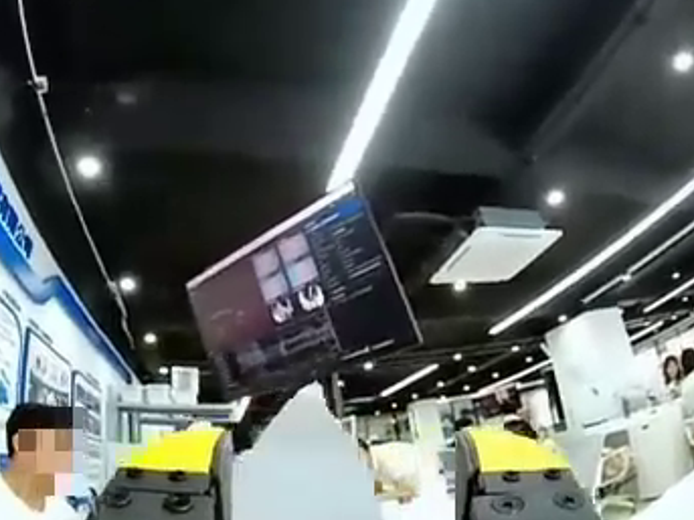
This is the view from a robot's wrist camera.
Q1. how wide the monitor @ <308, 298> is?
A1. 35.2cm or so.

